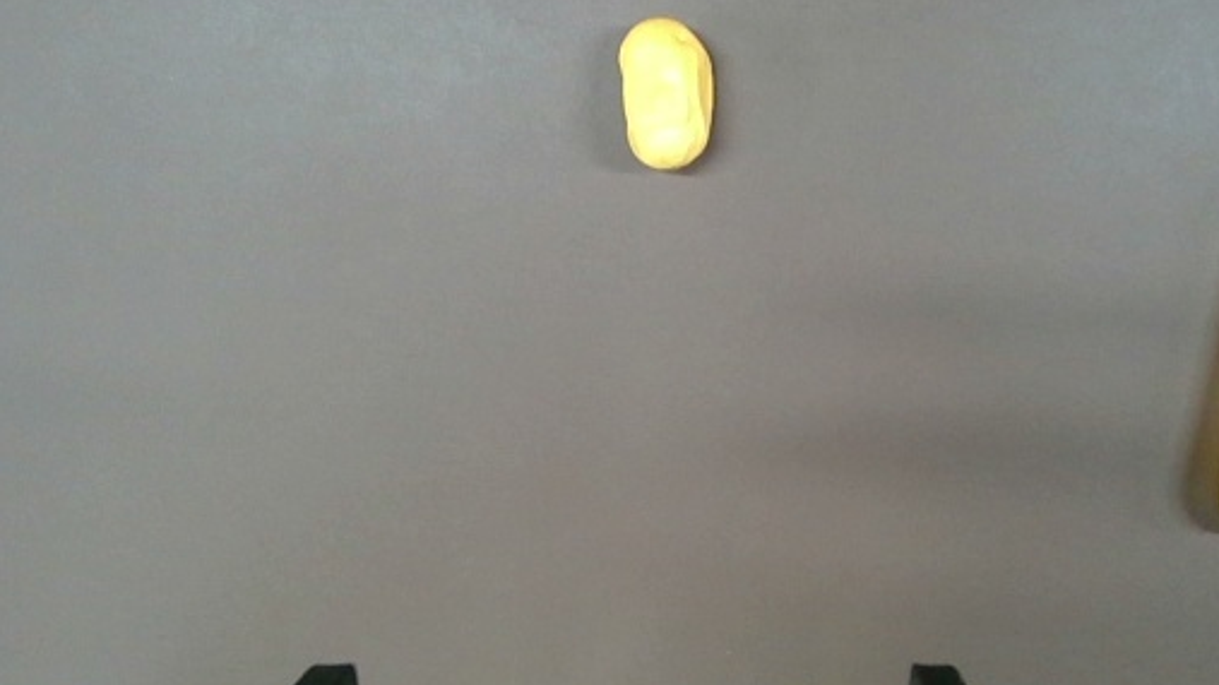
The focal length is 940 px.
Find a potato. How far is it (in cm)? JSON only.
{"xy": [667, 97], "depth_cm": 57.2}
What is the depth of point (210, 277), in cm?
66.4
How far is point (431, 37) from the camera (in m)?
0.620
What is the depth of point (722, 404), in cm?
67.0
